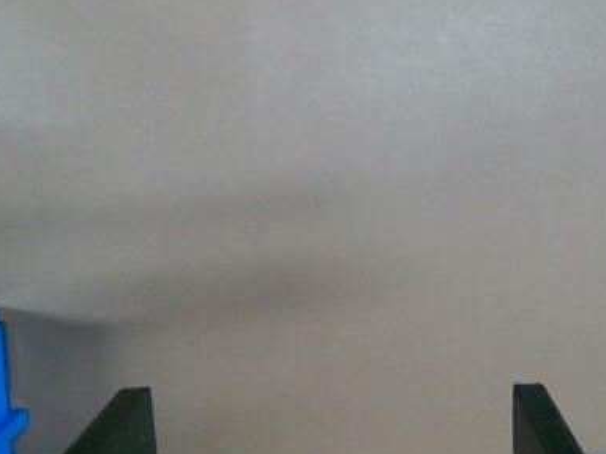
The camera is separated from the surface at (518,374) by 66.1 cm.
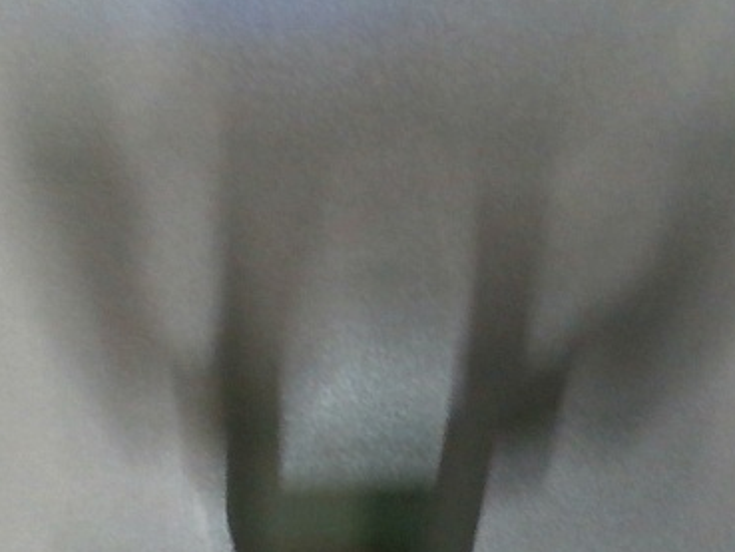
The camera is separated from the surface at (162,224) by 14.3 cm.
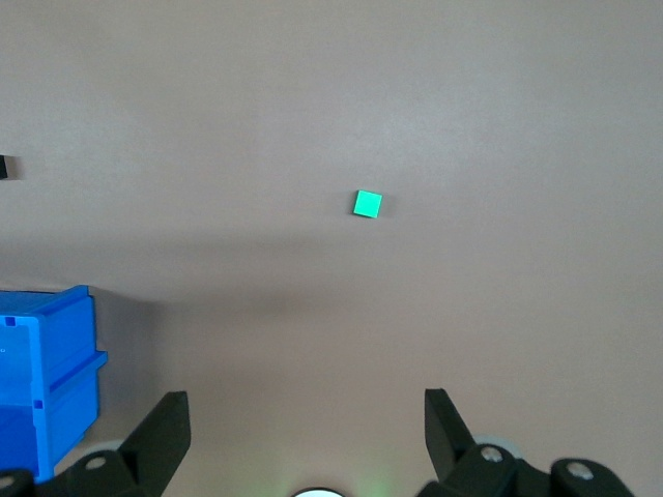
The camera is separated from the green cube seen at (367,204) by 60.6 cm.
